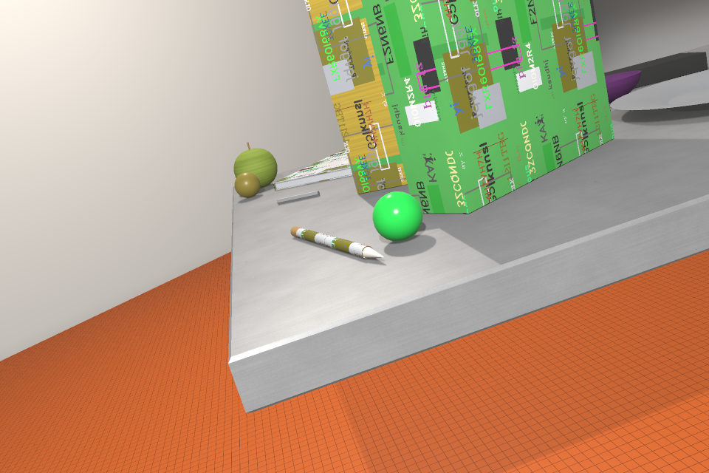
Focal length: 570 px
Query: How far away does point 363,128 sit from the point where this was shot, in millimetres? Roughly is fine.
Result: 545mm
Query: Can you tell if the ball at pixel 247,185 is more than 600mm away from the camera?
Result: yes
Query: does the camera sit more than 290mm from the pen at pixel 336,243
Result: yes
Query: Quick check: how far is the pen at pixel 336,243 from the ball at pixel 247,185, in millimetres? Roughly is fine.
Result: 392mm
